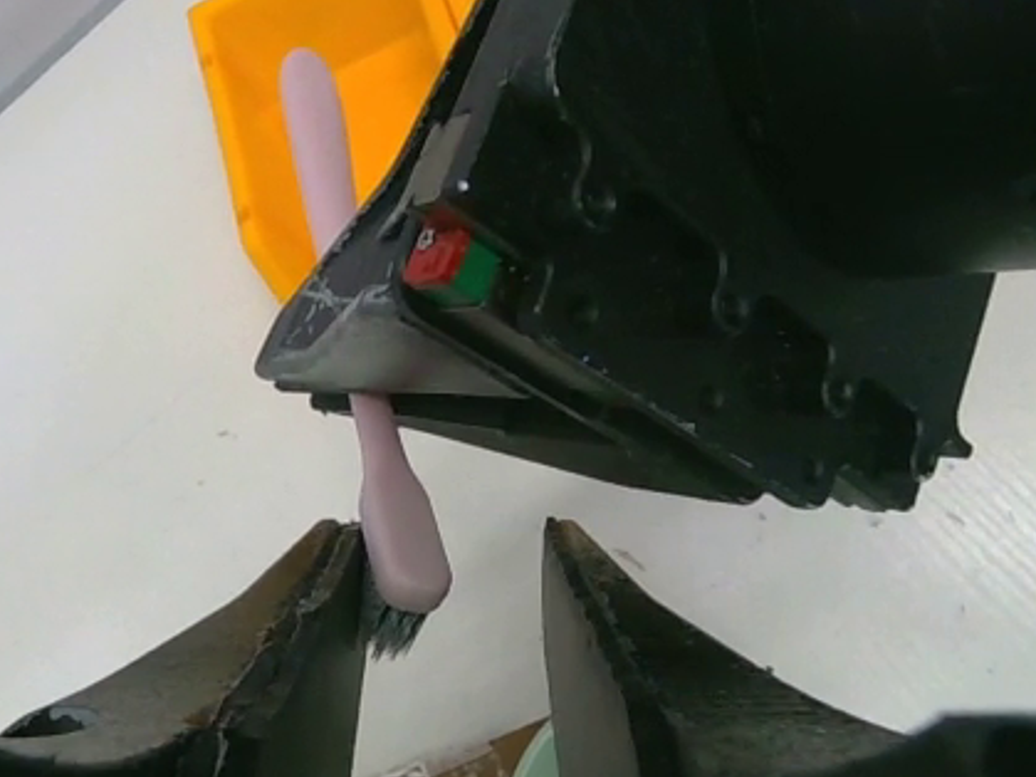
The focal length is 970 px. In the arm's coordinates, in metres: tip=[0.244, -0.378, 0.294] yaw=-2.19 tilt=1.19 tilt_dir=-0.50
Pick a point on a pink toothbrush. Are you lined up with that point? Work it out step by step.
Pink toothbrush: pixel (404, 538)
Going straight down, the gripper lands at: (451, 540)
Offset right in the picture ≈ -0.001 m
Offset up in the picture ≈ -0.002 m
Picture right, in the arm's axes = (cos(yaw), sin(yaw)) = (cos(-2.19), sin(-2.19)) = (-0.580, -0.814)
Picture up, in the arm's axes = (-sin(yaw), cos(yaw)) = (0.814, -0.580)
Move = offset right × picture right + offset up × picture up = -0.001 × (-0.580, -0.814) + (-0.002) × (0.814, -0.580) = (-0.001, 0.002) m
New position = tip + move = (0.244, -0.378) + (-0.001, 0.002) = (0.243, -0.376) m
Length of the move = √((-0.001)² + 0.002²) = 0.002 m
Lined up (within 0.02 m)? 0.002 < 0.02, so yes
